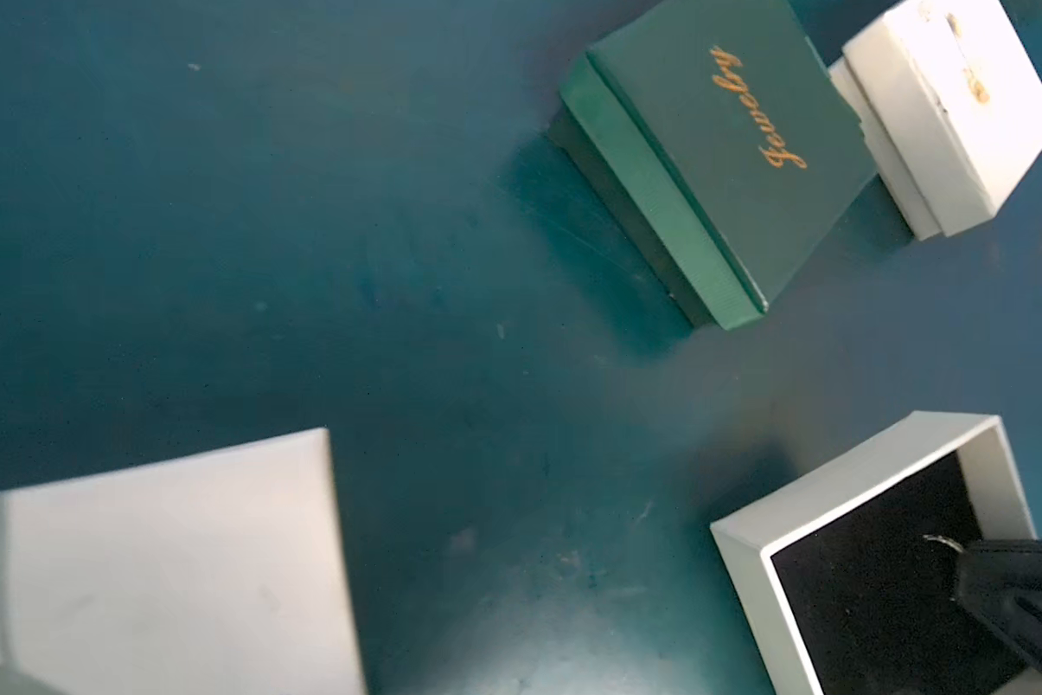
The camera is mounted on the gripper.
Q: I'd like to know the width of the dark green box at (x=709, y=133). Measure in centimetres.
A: Something like 8.6 cm.
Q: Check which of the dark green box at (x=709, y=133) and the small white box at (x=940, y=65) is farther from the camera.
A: The farther one is the small white box.
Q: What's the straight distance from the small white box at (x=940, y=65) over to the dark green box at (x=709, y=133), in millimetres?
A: About 128 mm.
